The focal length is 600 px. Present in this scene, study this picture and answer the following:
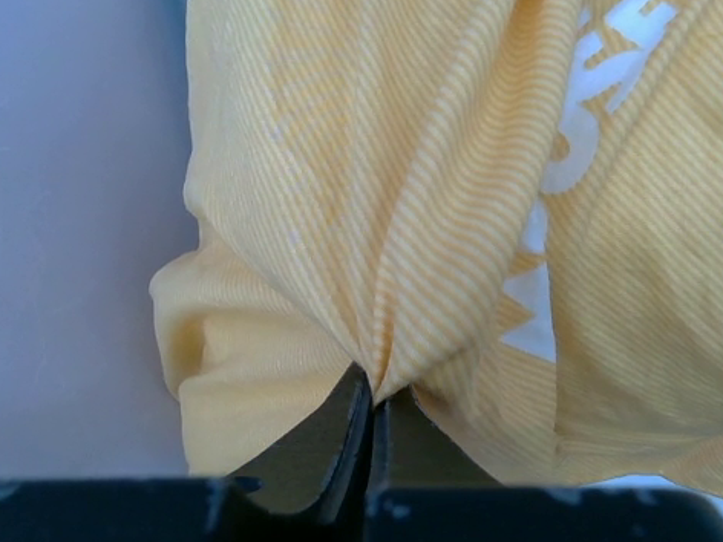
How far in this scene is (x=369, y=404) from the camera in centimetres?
11.1

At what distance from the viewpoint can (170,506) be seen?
32 millimetres

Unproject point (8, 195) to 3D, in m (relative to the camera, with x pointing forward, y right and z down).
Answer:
(0.288, -0.163, -0.035)

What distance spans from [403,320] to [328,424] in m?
0.03

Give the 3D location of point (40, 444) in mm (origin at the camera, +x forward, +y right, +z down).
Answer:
(278, -146, 80)

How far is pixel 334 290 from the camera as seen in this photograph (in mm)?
126

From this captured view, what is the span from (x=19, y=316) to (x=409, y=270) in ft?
0.78

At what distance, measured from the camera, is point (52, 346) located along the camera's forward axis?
293 millimetres

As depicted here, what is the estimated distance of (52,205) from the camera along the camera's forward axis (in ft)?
0.99

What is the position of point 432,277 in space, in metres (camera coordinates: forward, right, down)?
(0.116, 0.014, 0.001)

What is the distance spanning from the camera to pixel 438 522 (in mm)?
30

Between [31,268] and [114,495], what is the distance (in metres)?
0.30

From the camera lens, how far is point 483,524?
0.03 meters

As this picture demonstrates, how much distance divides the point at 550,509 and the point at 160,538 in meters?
0.02

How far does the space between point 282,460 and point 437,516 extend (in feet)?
0.18

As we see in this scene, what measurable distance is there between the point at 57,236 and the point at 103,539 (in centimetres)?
30.5

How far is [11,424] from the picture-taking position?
26.8 cm

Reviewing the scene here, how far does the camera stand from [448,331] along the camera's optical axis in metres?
0.12
